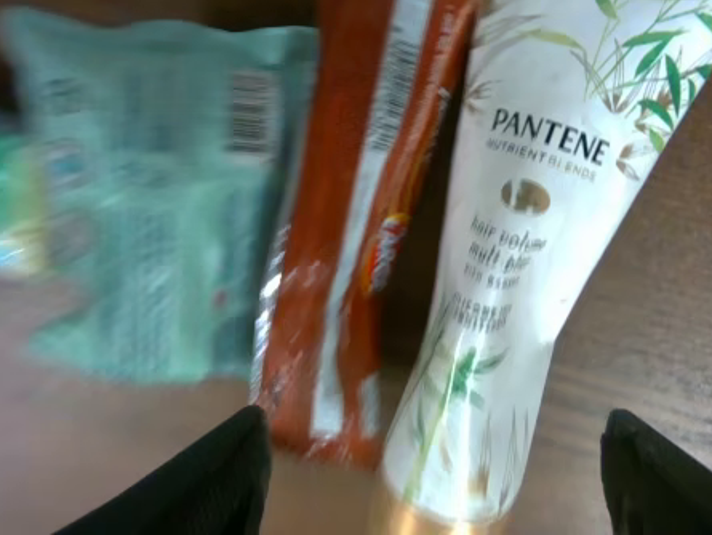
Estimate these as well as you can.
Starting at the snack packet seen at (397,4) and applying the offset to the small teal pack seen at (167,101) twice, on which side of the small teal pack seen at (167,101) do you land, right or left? left
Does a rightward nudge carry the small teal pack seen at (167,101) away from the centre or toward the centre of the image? toward the centre
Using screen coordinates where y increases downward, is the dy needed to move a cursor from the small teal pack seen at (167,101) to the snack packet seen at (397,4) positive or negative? negative
